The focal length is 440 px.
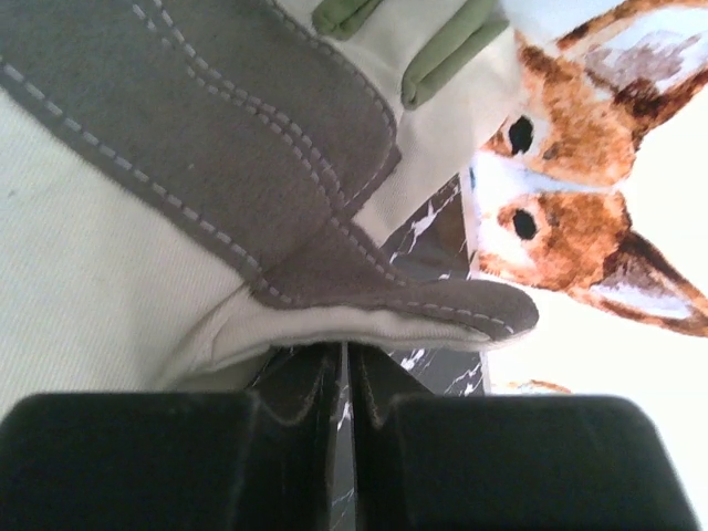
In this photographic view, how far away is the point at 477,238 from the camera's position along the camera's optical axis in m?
0.25

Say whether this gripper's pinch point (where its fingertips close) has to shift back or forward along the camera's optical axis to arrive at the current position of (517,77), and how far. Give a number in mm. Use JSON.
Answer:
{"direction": "forward", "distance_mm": 33}

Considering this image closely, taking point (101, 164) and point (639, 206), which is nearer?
point (101, 164)

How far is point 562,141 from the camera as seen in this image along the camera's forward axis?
0.19 metres

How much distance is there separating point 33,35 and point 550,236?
215 mm

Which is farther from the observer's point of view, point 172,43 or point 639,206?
point 639,206

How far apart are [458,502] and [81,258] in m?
0.08

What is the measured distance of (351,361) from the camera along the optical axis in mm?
106

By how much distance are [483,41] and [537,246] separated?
0.11 meters

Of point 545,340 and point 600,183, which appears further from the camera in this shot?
point 545,340

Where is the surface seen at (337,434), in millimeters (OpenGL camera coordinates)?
(-3, -64, -169)

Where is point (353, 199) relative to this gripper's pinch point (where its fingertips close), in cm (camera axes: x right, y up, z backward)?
(0.3, 3.8, 3.1)

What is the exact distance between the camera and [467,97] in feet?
0.51

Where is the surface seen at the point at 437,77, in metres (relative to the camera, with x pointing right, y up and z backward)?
(0.031, 0.064, -0.144)

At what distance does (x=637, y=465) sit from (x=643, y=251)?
0.20 metres

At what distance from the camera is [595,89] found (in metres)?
0.17

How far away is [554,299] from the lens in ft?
0.78

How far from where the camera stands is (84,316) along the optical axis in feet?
0.26

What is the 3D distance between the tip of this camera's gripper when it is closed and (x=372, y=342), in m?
0.04

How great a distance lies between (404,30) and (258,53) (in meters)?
0.05

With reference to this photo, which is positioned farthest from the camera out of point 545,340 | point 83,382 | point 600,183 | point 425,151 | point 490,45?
point 545,340

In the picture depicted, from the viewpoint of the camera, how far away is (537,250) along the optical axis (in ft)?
0.75

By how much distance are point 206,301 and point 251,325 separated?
0.01 m

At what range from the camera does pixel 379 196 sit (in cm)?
12.5

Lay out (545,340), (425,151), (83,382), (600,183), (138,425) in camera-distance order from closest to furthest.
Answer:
(138,425) → (83,382) → (425,151) → (600,183) → (545,340)

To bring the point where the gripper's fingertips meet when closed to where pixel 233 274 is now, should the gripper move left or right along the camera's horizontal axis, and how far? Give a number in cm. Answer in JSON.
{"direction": "left", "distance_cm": 2.4}

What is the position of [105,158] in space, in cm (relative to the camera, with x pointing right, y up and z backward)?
(-4.9, 2.3, -8.8)
